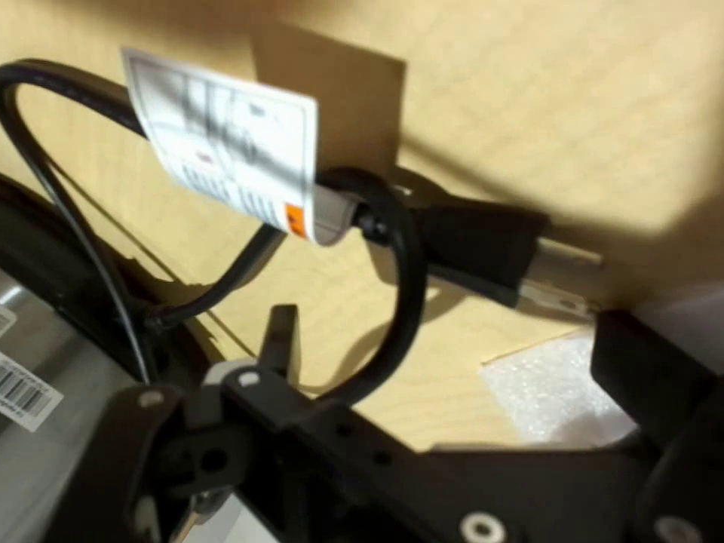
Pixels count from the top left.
Input: depth of the spot at pixel 548,79
Output: 115 mm
Input: Which is the more faraway one, the spot at pixel 233,164 or the spot at pixel 69,415?
Output: the spot at pixel 69,415
Input: distance camera the spot at pixel 495,139
Output: 132 mm
